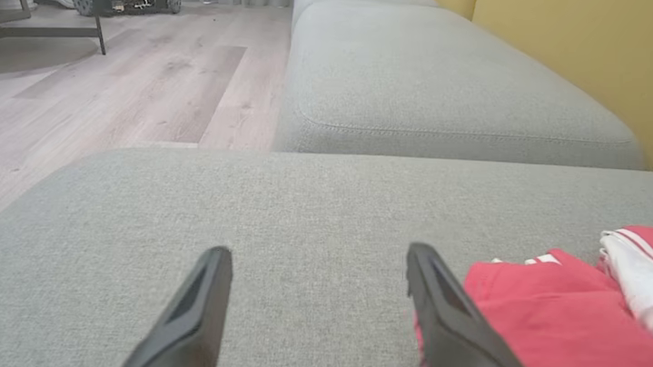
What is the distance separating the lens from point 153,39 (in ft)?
8.096

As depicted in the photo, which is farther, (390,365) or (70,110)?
(70,110)

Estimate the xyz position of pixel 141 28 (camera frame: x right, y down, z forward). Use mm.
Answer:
(-1111, -928, 2691)

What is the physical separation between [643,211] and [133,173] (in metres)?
0.465

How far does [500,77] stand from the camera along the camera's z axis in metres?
0.801

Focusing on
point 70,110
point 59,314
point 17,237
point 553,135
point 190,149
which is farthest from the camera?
point 70,110

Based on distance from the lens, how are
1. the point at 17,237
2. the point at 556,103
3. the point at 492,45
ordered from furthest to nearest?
the point at 492,45
the point at 556,103
the point at 17,237

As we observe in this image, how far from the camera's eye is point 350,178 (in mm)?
419

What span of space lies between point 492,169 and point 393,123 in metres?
0.220

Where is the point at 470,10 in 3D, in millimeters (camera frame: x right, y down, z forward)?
(518, -620, 1646)

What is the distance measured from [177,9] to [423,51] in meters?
2.739

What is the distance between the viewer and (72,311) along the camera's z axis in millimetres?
255

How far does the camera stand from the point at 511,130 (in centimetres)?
66.7

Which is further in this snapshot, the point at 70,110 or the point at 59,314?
the point at 70,110

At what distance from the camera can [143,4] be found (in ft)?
9.958

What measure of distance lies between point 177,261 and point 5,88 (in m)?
1.798

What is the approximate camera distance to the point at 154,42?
2399 mm

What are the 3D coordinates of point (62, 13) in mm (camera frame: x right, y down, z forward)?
(-1763, -1138, 2962)

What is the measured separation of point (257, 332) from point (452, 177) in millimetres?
265

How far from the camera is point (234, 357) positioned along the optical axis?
229mm

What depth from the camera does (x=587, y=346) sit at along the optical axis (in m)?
0.183

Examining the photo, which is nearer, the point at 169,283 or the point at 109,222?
the point at 169,283

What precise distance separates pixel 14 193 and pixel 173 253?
38.85 inches
